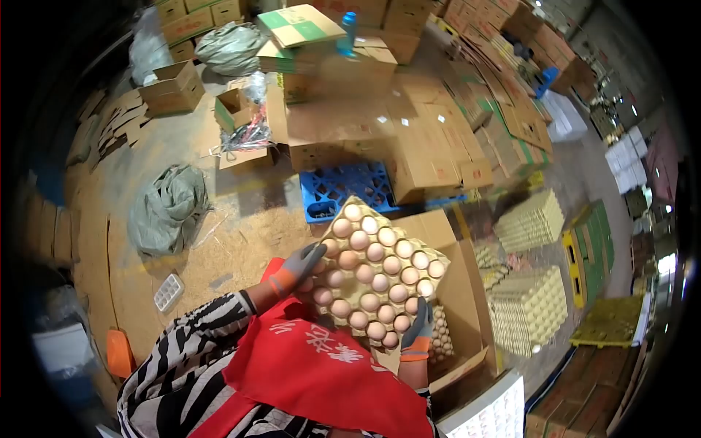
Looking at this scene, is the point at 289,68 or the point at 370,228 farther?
the point at 289,68

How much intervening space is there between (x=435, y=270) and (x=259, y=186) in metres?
1.331

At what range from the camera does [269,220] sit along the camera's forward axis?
1396 mm

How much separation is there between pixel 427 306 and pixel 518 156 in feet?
4.394

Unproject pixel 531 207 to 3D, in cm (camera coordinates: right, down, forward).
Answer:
(131.3, -3.5, 124.2)

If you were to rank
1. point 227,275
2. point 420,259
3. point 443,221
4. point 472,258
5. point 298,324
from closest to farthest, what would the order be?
point 298,324
point 420,259
point 472,258
point 443,221
point 227,275

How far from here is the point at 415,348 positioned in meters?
0.382

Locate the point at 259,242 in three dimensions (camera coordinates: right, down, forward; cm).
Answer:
(-59.8, 19.2, 135.6)

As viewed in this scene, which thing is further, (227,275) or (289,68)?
(227,275)

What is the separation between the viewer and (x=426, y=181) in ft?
3.810

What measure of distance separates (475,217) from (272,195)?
1.616m

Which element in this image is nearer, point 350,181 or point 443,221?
point 443,221

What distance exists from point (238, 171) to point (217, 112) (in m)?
0.484

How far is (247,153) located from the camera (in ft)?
3.810

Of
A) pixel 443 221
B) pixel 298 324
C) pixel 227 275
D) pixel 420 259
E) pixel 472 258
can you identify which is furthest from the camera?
pixel 227 275

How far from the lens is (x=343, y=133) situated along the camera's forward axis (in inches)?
45.89

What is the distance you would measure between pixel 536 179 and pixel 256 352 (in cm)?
287.2

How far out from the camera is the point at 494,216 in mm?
1757

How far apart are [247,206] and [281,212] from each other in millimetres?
250

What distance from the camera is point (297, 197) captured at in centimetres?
148.7

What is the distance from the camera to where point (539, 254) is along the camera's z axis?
5.648ft

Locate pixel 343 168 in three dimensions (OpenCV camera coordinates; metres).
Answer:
(-0.059, -0.299, 1.502)

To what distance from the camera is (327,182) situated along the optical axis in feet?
4.772
